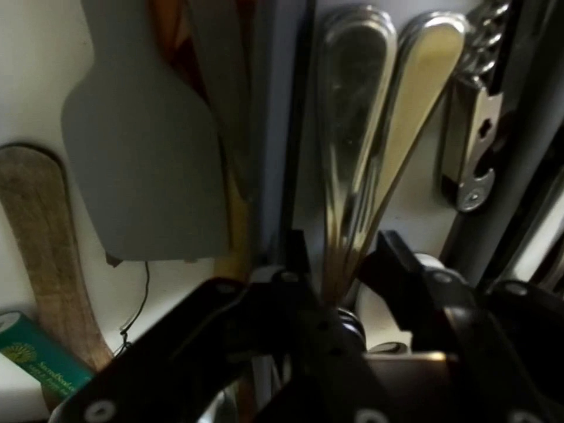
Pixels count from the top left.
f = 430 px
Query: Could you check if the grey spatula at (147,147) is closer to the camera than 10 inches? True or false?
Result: True.
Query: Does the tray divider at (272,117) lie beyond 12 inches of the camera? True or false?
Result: False.
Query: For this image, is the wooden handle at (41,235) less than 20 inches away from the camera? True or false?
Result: True.
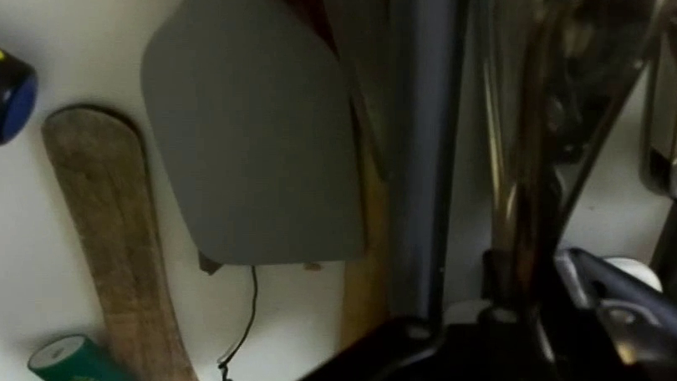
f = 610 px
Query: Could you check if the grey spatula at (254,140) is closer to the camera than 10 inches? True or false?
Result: True.
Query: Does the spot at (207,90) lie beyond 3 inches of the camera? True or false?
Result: True.
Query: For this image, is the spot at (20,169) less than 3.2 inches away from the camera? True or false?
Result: False.
